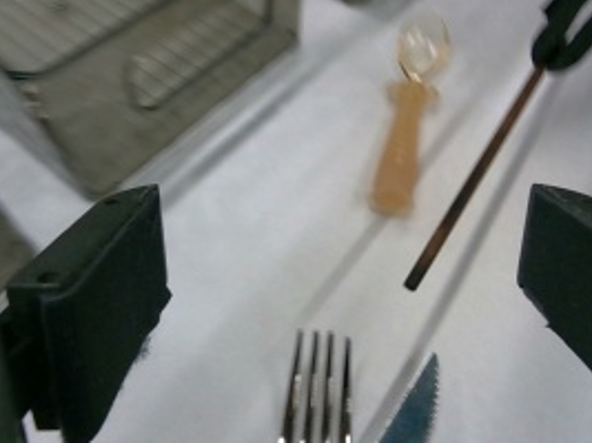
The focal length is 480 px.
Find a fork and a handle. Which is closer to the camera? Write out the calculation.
Fork: pixel (327, 404), depth ≈ 17.2 cm
Handle: pixel (395, 178), depth ≈ 21.8 cm
Comparison: 17.2 < 21.8
Answer: fork
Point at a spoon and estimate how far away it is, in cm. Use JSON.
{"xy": [424, 36], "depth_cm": 29.2}
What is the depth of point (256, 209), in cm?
21.7
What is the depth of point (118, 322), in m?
0.077
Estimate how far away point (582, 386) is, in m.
0.180
